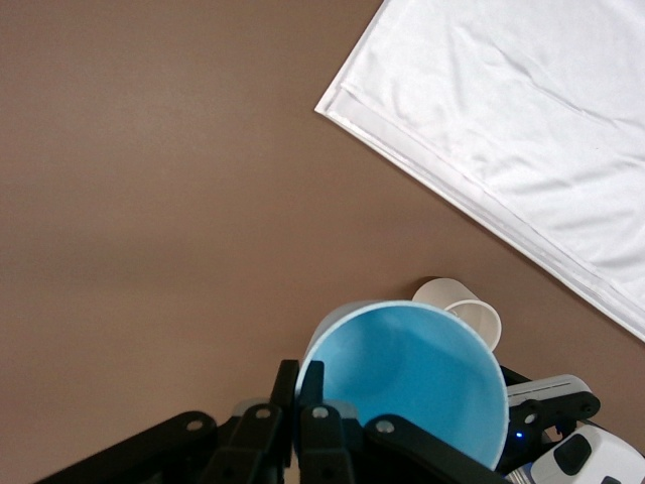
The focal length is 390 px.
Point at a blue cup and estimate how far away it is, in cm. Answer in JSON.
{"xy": [404, 358], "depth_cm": 21.0}
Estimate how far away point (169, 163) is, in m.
0.514
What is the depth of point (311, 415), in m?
0.117
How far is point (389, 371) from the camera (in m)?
0.216
